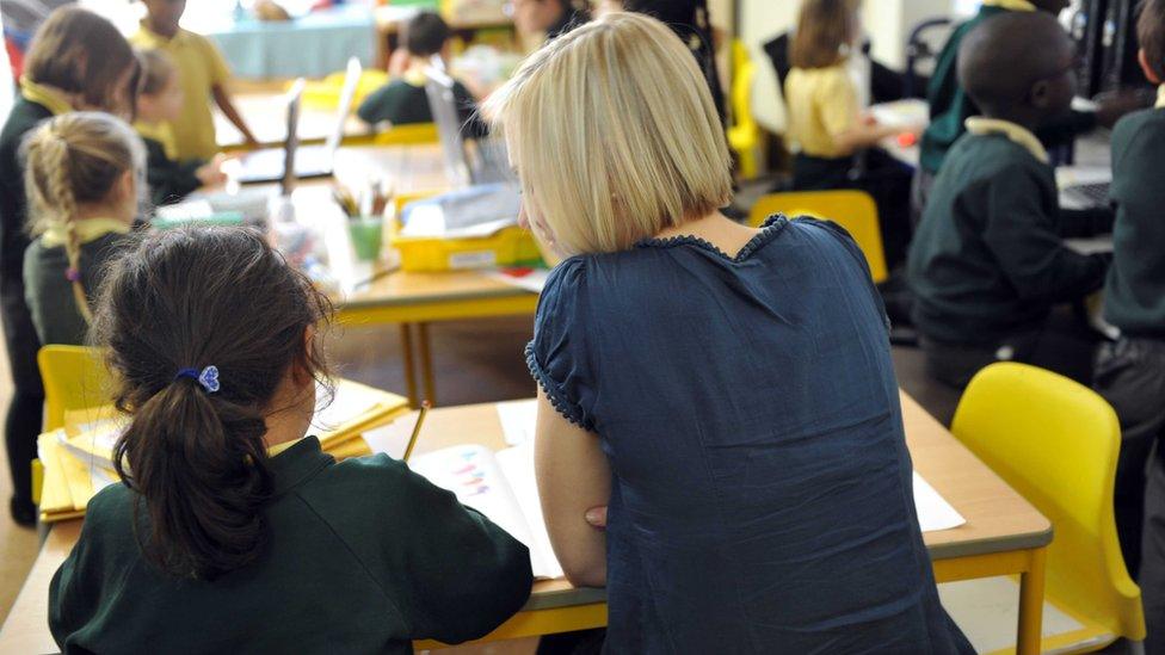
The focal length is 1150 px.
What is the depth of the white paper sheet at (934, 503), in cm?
147.4
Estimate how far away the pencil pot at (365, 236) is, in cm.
260.9
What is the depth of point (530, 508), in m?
1.541
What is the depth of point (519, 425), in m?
1.806
